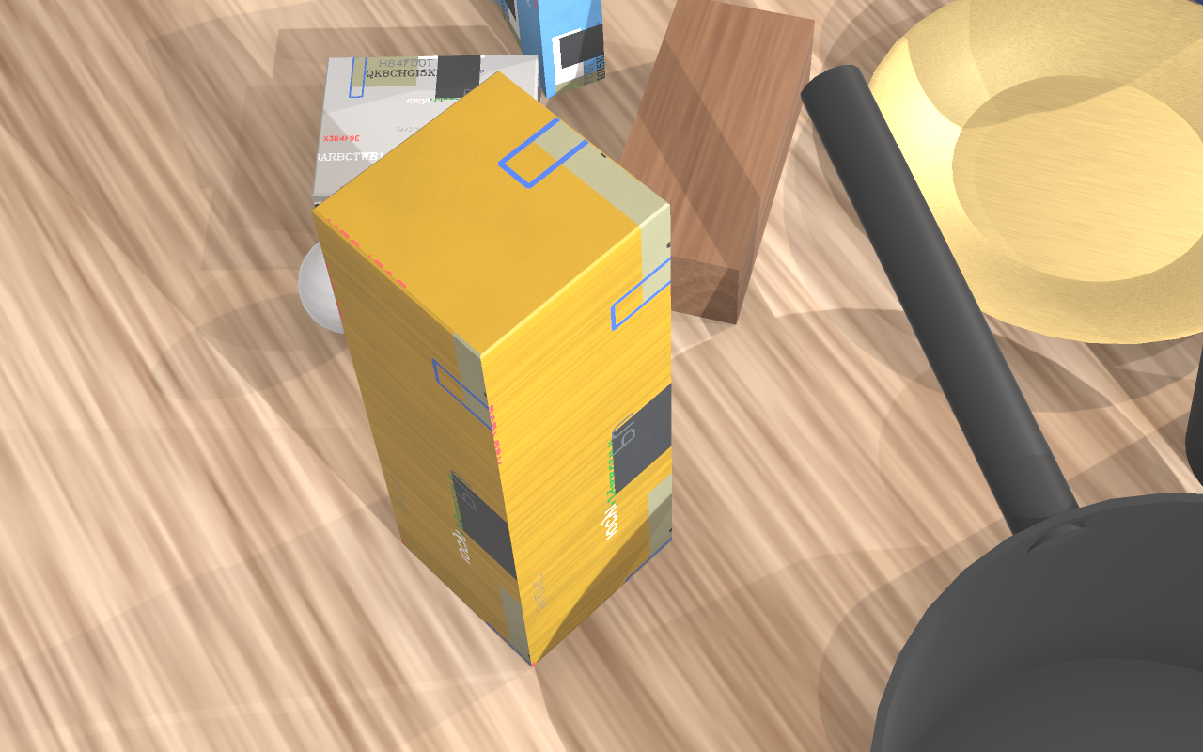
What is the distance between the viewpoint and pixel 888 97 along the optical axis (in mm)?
778

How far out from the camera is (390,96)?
77.7 cm

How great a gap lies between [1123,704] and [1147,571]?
0.069 m

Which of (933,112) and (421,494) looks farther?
(933,112)

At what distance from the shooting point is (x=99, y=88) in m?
0.820

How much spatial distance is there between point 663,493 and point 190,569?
18.1 cm

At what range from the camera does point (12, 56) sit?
2.728ft

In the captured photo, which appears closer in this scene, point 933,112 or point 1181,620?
point 1181,620

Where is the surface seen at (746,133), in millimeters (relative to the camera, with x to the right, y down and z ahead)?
(58, -97, 746)

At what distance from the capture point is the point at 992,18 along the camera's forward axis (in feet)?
2.630

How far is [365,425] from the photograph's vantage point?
724mm

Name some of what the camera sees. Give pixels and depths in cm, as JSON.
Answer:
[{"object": "box", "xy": [512, 357], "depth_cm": 50.7}]

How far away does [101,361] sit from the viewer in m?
0.744

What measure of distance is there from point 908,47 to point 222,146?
294mm

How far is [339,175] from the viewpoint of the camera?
0.756 m

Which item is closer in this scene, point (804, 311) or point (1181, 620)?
point (1181, 620)

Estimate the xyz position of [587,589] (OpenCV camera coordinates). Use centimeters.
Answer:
(-0.5, 7.5, 66.0)

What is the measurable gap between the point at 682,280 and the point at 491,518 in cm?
17.8
